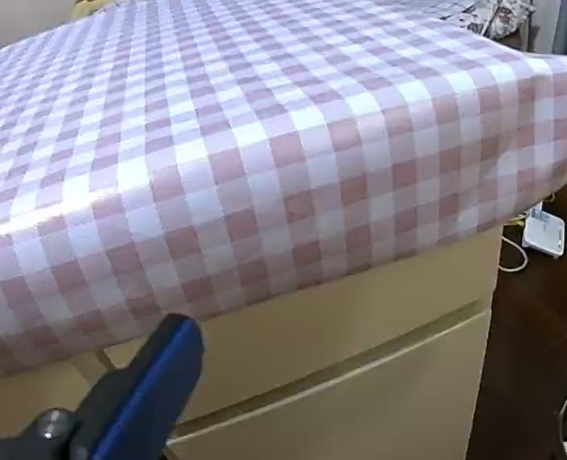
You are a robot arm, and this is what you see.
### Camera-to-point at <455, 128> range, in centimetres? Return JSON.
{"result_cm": 24.9}

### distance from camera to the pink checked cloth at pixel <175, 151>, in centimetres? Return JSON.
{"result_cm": 22.9}

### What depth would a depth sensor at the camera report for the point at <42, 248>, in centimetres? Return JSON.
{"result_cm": 21.4}

